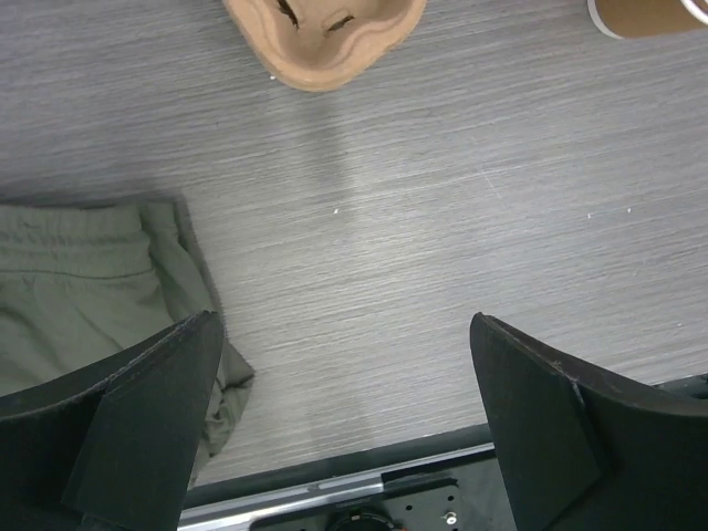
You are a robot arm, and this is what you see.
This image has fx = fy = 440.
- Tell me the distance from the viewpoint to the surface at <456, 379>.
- 378 mm or so.
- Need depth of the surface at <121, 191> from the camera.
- The depth is 306 mm.
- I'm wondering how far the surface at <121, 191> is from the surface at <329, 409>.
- Estimated: 237 mm.
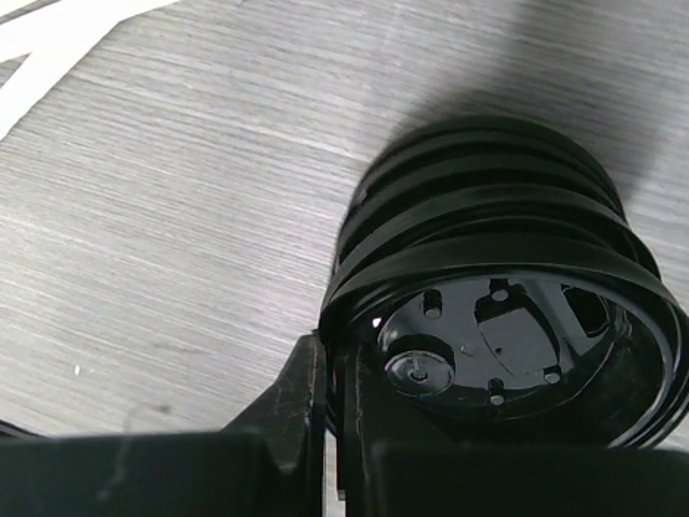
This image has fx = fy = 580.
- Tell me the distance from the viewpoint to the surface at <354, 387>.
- 104 mm or so.
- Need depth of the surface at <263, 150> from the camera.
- The depth is 219 mm.
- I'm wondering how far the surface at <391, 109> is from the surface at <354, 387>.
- Estimated: 118 mm.
